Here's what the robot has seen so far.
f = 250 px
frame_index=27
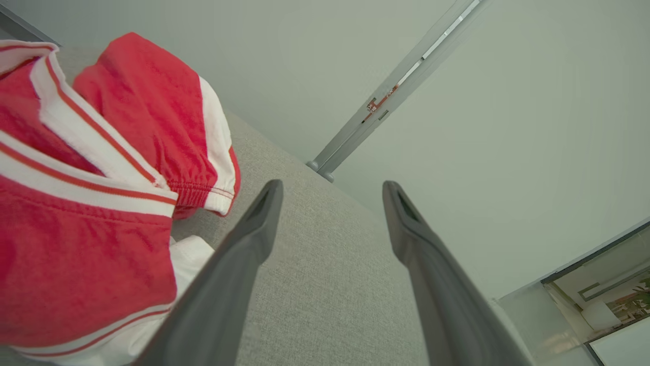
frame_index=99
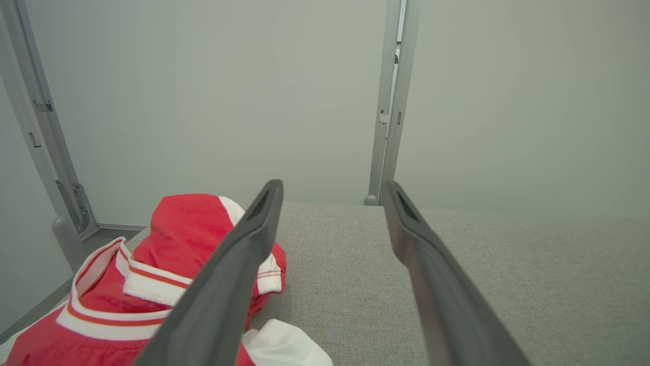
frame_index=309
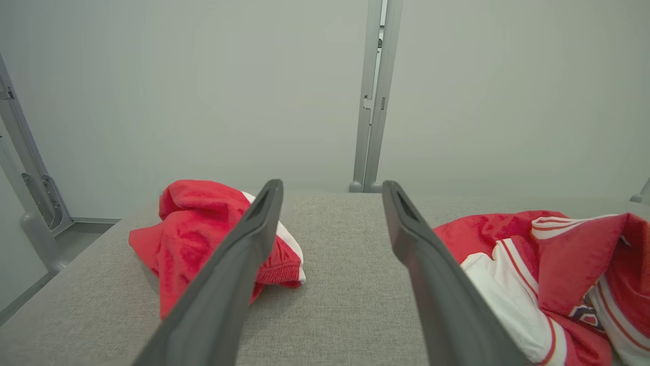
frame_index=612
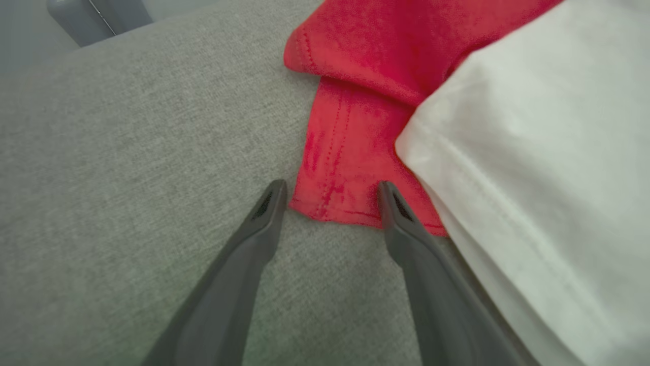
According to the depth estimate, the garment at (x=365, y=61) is 113 mm from the camera.
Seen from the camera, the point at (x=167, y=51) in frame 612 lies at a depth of 132 mm.
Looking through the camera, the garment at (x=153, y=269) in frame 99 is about 182 mm away.
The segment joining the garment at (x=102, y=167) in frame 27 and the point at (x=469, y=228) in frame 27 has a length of 994 mm.
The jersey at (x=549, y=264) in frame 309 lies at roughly 236 mm from the camera.
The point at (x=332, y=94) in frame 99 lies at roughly 674 mm from the camera.
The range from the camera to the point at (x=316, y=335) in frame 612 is 85 mm.
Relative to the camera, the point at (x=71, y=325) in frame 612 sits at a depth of 76 mm.
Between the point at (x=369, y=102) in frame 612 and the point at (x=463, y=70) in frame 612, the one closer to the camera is the point at (x=463, y=70) in frame 612.
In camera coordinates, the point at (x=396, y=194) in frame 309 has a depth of 94 mm.
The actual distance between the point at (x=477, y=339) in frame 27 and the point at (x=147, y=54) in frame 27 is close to 268 mm.
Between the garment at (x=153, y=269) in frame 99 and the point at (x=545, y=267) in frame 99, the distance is 441 mm.
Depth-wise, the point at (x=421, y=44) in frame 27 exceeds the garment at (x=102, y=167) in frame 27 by 475 mm.
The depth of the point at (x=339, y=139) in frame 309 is 720 mm.
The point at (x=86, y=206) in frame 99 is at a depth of 841 mm.
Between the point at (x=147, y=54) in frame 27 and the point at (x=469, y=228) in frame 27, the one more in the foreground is the point at (x=147, y=54) in frame 27.
